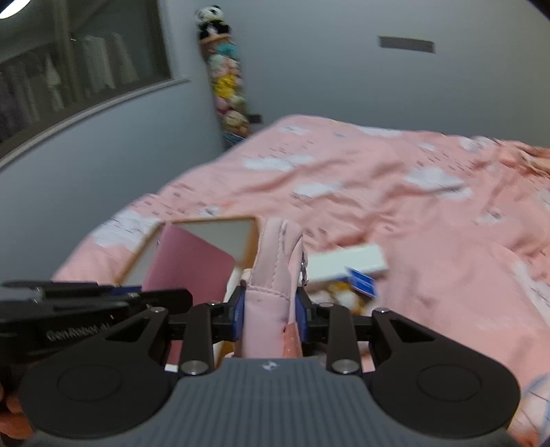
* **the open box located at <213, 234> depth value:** 49.5 centimeters.
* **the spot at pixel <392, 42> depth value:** 136.7 centimeters.
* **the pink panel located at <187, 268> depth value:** 19.4 centimeters.
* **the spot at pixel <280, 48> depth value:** 172.8 centimeters.
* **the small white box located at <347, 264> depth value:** 42.8 centimeters.
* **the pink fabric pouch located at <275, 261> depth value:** 14.1 centimeters.
